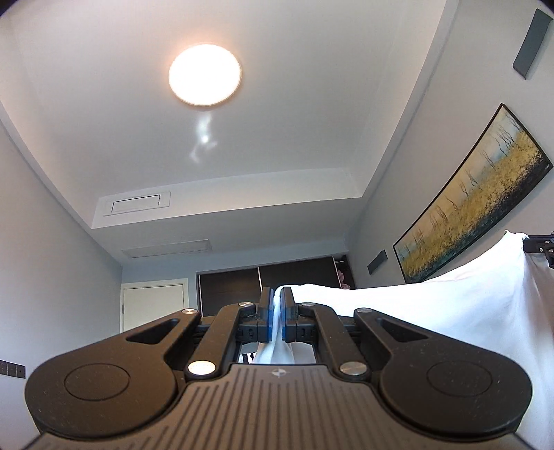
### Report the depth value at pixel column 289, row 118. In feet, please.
6.2 ft

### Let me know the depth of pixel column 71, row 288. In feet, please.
5.7 ft

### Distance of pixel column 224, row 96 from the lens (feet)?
5.3 ft

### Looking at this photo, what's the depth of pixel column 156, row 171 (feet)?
6.9 ft

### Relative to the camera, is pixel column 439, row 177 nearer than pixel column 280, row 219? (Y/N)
Y

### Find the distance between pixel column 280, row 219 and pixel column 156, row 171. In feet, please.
4.2 ft

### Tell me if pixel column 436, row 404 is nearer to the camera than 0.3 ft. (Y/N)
Y

